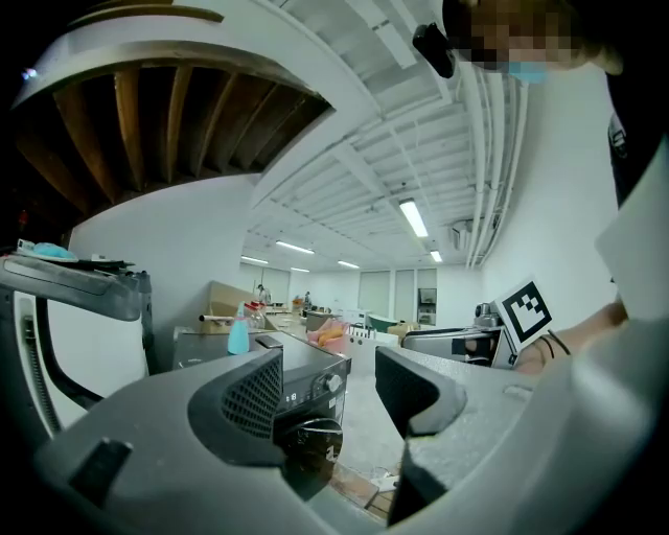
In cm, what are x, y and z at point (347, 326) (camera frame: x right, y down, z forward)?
(30.8, 125.6, 324.8)

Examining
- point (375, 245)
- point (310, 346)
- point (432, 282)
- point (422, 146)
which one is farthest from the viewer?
point (432, 282)

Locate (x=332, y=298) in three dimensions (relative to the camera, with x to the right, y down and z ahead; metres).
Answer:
(-0.011, 1.168, 5.997)

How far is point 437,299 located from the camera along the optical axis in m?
4.796

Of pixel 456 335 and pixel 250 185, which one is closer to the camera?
pixel 456 335

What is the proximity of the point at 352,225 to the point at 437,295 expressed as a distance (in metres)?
3.943

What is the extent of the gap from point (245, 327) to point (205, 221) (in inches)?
57.62

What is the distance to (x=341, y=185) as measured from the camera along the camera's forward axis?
2143 mm

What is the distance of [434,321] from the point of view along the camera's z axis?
4818 mm

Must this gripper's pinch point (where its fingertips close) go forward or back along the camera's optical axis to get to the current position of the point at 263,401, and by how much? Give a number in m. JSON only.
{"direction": "back", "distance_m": 0.032}

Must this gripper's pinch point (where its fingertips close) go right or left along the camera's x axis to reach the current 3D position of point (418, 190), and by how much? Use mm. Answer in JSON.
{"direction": "right", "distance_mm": 1049}

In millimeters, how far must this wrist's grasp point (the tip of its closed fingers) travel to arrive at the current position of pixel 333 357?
609

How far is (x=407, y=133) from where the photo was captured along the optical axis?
117.8 cm

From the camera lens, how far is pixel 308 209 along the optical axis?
2.934m

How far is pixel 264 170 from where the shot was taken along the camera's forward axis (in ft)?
5.578

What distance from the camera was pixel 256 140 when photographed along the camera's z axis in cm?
114.6

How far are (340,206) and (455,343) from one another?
112.69 inches

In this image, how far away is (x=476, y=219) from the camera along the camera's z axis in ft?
5.923

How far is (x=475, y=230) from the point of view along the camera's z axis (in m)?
2.085

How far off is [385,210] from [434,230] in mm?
1448

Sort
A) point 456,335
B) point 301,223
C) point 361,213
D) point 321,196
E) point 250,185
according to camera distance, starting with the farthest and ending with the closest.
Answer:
point 301,223
point 361,213
point 321,196
point 250,185
point 456,335

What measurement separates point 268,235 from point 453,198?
4.520 m

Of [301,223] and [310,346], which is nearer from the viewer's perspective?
[310,346]

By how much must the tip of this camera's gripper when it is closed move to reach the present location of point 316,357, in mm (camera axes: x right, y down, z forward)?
(-79, 322, 492)

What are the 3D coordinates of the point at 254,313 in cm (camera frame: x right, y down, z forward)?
(-60.4, 35.3, 111.0)

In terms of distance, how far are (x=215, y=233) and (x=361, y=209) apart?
2306 millimetres

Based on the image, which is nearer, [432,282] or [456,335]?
[456,335]
